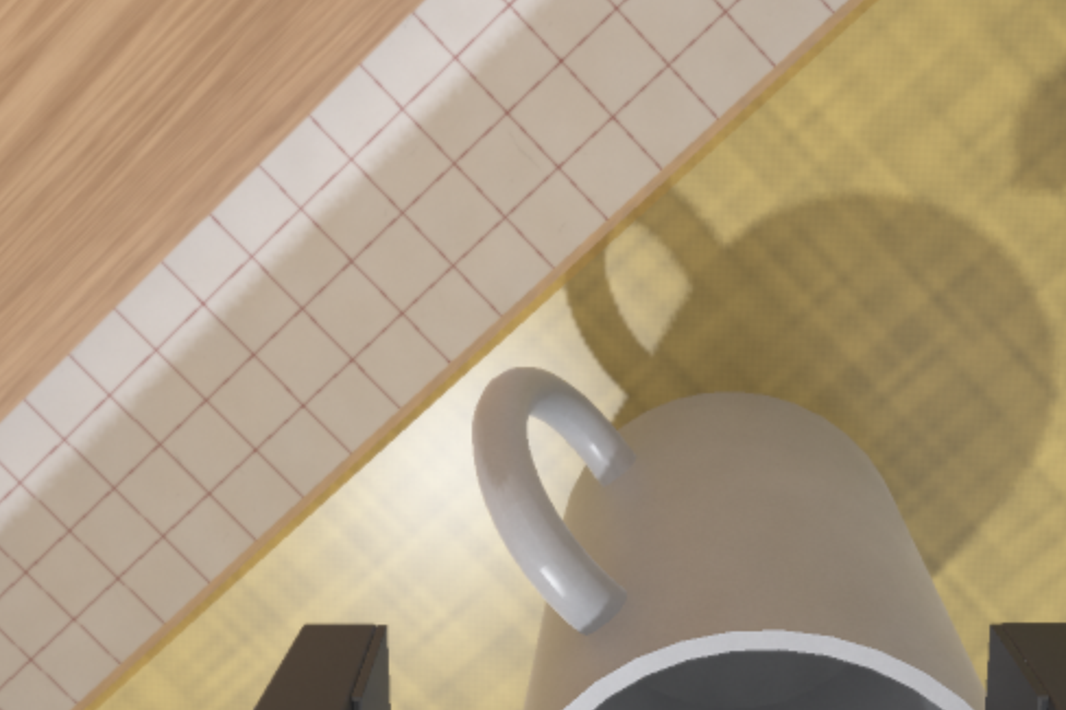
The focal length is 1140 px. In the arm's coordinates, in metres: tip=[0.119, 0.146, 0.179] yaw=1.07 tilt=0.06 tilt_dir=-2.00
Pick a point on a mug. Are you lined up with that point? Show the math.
Mug: at (713, 575)
Spot straight below the gripper: (677, 382)
Gap right in the image: about 0.005 m
Gap up in the image: about -0.002 m
Image right, in the arm's axes = (cos(yaw), sin(yaw)) = (cos(1.07), sin(1.07)) = (0.480, 0.877)
Image up, in the arm's axes = (-sin(yaw), cos(yaw)) = (-0.877, 0.480)
Move = gap right * image right + gap up * image up = 0.005 * (0.480, 0.877) + (-0.002) * (-0.877, 0.480) = (0.004, 0.003) m
Goal = tip + move = (0.119, 0.146) + (0.004, 0.003) = (0.123, 0.149) m
Distance to move = sqrt(0.004^2 + 0.003^2) = 0.005 m
Lined up (within 0.02 m)? 0.005 < 0.02, so yes
